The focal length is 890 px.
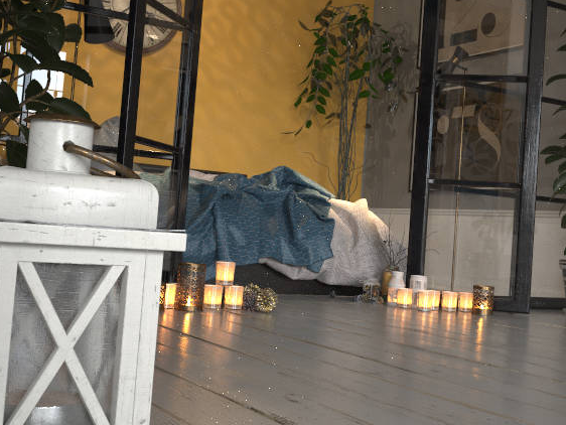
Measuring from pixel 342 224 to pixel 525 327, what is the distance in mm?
1466

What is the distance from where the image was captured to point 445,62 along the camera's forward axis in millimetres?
4629

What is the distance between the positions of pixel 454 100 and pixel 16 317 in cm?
370

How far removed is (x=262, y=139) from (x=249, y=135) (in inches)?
4.7

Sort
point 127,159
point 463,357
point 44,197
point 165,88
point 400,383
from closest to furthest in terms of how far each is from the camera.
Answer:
point 44,197 < point 400,383 < point 463,357 < point 127,159 < point 165,88

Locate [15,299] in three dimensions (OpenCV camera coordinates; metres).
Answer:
(-0.34, 0.11, 1.20)

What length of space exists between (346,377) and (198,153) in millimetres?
4925

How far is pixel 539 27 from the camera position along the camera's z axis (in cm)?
448

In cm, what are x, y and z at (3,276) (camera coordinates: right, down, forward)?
(-35, 8, 116)

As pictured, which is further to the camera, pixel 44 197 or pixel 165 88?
pixel 165 88

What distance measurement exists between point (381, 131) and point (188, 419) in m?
6.06

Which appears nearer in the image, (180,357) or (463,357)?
(180,357)

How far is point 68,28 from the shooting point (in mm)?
3532

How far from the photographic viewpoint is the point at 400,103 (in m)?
7.24

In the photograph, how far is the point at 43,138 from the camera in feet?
4.18

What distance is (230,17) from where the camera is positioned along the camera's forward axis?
7038 mm

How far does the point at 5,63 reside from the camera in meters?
3.68

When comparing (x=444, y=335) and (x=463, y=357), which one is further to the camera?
(x=444, y=335)

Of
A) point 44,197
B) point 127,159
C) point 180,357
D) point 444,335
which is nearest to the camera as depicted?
point 44,197

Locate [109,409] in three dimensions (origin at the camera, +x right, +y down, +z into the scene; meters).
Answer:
(-0.24, 0.27, 1.26)

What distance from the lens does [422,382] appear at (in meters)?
2.13

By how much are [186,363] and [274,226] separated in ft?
8.44

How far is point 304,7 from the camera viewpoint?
289 inches
